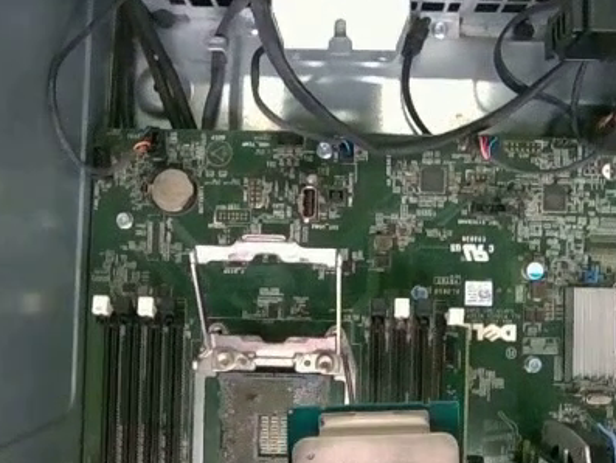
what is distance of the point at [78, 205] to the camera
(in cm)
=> 29.2 centimeters.
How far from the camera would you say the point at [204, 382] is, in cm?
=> 28.8 centimeters.
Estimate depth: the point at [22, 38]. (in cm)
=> 24.1 centimeters.
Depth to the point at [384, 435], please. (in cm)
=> 15.8 centimeters.
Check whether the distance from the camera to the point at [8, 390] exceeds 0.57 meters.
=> No.
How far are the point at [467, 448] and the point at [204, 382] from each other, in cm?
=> 12.7 centimeters.
